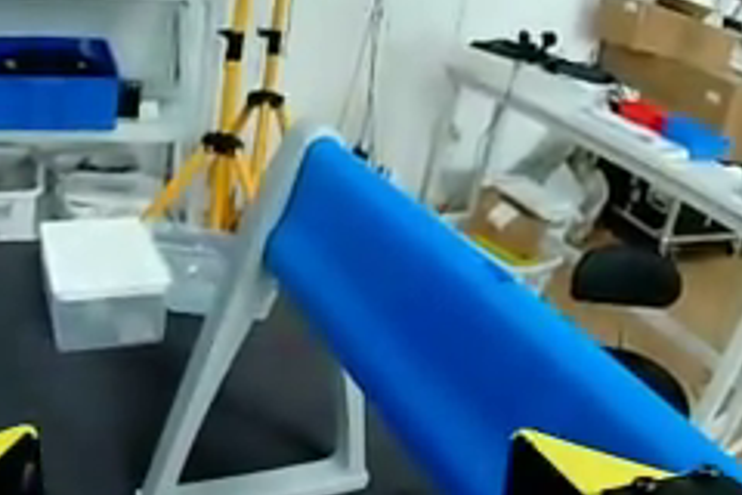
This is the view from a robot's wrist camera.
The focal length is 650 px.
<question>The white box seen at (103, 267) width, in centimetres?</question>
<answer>10.6 cm.</answer>
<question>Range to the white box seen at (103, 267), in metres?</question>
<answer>0.565 m.</answer>
